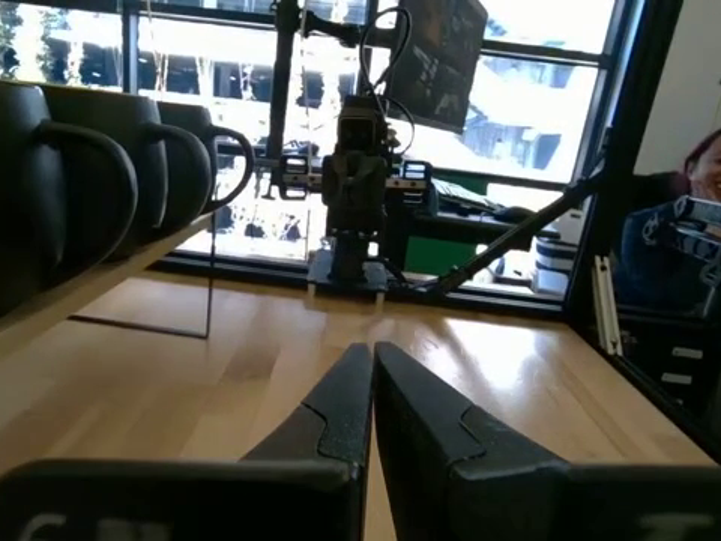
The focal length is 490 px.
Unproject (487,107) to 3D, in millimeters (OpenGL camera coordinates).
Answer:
(881, 1141, -3485)

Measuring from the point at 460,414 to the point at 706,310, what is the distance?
927mm

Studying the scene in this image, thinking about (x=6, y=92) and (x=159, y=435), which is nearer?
(x=6, y=92)

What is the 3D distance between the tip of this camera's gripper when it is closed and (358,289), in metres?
0.637

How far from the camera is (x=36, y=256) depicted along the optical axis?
0.207 m

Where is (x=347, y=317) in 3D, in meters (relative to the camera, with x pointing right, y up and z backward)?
(-0.019, -0.066, -0.681)

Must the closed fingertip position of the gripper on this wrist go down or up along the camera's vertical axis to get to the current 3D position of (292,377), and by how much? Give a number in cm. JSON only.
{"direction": "down", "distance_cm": 9.1}

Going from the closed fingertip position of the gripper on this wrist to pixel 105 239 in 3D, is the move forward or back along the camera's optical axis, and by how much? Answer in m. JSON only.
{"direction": "forward", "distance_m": 0.129}

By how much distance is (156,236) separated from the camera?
0.330 meters

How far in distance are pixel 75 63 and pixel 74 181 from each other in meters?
3.833

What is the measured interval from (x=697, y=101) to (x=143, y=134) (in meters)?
3.553

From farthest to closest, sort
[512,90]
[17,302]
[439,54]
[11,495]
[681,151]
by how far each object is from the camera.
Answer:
1. [512,90]
2. [681,151]
3. [439,54]
4. [17,302]
5. [11,495]

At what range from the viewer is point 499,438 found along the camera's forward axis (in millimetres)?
66

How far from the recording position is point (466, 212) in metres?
1.309

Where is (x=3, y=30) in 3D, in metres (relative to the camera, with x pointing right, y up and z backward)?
(-2.479, 1.670, -3.179)

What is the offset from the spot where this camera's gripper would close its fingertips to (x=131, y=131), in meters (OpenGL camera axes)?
(-0.140, 0.104, -0.174)

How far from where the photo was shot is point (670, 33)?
0.677m

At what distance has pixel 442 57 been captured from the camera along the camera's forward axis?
133.8 cm

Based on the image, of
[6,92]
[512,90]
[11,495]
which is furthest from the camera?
[512,90]

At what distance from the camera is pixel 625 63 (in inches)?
27.48

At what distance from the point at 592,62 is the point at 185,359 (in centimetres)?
374.1

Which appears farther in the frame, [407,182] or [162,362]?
[407,182]

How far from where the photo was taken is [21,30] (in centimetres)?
318.9

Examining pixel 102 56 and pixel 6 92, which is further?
pixel 102 56

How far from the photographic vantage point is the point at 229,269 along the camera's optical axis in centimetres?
77.3

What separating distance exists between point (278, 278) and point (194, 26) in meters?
3.211

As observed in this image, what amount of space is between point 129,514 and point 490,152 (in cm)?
373.8
